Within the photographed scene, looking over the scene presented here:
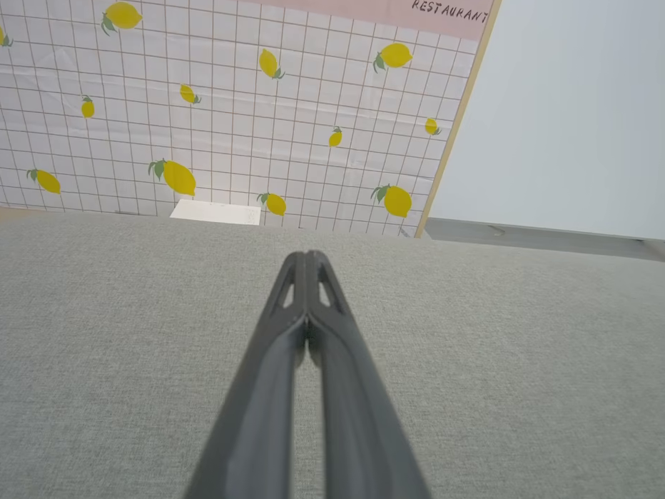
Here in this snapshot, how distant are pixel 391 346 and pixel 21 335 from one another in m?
0.289

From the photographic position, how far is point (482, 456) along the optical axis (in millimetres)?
233

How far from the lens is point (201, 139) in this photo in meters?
0.822

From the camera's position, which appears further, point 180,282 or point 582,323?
point 582,323

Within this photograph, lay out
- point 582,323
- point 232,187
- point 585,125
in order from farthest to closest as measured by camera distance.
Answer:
1. point 585,125
2. point 232,187
3. point 582,323

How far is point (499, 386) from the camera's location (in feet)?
0.924

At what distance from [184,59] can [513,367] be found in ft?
2.680

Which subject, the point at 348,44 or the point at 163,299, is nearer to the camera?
the point at 163,299

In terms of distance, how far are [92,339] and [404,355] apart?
0.243 m

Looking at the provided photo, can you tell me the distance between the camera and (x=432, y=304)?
0.352m

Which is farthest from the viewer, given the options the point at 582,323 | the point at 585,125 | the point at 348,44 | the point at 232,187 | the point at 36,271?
the point at 585,125

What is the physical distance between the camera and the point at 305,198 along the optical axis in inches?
37.30

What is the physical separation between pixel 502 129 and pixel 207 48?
0.872 meters

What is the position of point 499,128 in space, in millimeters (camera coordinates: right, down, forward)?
(500, -366, 1094)

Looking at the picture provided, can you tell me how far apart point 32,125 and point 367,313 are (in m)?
0.931

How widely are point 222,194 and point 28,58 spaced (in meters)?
0.520

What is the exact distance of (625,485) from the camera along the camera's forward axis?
0.772 feet

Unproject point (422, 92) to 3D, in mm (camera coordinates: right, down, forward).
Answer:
(211, -374, 841)

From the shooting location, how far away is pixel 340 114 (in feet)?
2.761

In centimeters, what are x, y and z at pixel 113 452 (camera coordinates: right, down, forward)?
(-12.5, 11.7, 18.6)

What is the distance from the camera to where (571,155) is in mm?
1180

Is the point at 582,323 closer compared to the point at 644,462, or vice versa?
the point at 644,462

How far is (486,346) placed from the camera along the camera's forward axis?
1.039 feet
